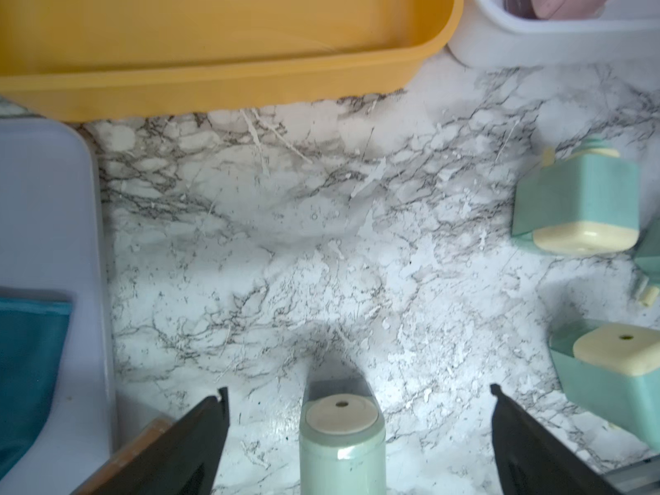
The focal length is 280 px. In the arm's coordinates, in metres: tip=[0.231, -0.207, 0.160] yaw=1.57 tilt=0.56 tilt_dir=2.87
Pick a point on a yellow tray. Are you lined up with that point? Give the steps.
Yellow tray: pixel (81, 59)
Spot straight below the gripper: (323, 325)
Gap right in the picture ≈ -0.199 m
Gap up in the picture ≈ 0.208 m
Picture right, in the arm's axes = (cos(yaw), sin(yaw)) = (cos(1.57), sin(1.57)) = (0.001, 1.000)
Picture up, in the arm's axes = (-sin(yaw), cos(yaw)) = (-1.000, 0.001)
Move = gap right * picture right + gap up * picture up = -0.199 * (0.001, 1.000) + 0.208 * (-1.000, 0.001) = (-0.208, -0.199) m
New position = tip + move = (0.231, -0.207) + (-0.208, -0.199) = (0.023, -0.406) m
Length of the move = sqrt((-0.208)^2 + (-0.199)^2) = 0.288 m
Lined up (within 0.02 m)? 0.288 >= 0.02, so no
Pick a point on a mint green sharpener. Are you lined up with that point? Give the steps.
Mint green sharpener: pixel (622, 370)
Spot straight below the gripper: (323, 325)
Gap right in the picture ≈ 0.213 m
Gap up in the picture ≈ -0.024 m
Picture right, in the arm's axes = (cos(yaw), sin(yaw)) = (cos(1.57), sin(1.57)) = (0.001, 1.000)
Picture up, in the arm's axes = (-sin(yaw), cos(yaw)) = (-1.000, 0.001)
Move = gap right * picture right + gap up * picture up = 0.213 * (0.001, 1.000) + (-0.024) * (-1.000, 0.001) = (0.024, 0.213) m
New position = tip + move = (0.231, -0.207) + (0.024, 0.213) = (0.255, 0.006) m
Length of the move = sqrt(0.024^2 + 0.213^2) = 0.214 m
Lined up (within 0.02 m)? 0.214 >= 0.02, so no
